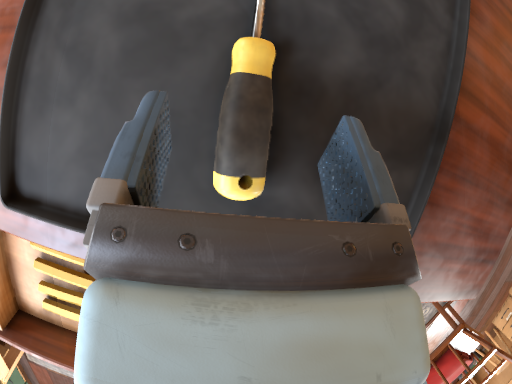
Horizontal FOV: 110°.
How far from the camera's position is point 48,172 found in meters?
0.17

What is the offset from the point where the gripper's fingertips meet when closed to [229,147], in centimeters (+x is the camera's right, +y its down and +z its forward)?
(-1.4, 0.5, 2.3)

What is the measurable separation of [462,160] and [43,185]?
15.25 inches

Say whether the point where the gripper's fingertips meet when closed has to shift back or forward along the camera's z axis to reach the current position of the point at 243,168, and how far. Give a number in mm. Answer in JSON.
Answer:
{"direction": "forward", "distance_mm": 26}

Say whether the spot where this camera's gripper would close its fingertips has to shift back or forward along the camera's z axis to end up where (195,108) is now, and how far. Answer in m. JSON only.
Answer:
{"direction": "forward", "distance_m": 0.041}

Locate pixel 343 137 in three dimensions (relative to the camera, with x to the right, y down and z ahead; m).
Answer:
(0.041, -0.025, 0.118)

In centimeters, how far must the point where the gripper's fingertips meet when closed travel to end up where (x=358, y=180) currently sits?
5.6

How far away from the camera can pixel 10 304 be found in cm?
29.5

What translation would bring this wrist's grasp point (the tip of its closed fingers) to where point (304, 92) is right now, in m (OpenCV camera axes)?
(0.035, -0.039, 0.047)

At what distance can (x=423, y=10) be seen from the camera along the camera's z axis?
0.527 feet

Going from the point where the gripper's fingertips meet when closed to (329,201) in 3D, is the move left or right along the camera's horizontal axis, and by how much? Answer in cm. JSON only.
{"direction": "right", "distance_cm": 3.8}

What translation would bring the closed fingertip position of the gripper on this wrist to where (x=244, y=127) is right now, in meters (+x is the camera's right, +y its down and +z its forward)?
(-0.005, -0.007, 0.020)

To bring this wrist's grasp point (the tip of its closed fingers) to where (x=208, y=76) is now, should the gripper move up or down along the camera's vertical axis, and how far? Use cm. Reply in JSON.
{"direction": "up", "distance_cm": 4.7}

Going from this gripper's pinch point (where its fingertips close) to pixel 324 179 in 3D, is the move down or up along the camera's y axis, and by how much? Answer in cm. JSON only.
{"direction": "down", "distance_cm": 2.4}

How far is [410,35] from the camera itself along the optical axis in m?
0.17

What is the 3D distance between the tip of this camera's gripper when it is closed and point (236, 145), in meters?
0.02

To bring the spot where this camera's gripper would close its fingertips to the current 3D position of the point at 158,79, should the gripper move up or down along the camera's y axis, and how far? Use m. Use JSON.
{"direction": "up", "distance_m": 0.045}

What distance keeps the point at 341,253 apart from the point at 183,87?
14.7cm

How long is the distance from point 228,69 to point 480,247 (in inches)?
14.36

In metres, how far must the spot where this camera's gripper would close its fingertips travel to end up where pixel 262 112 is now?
0.03
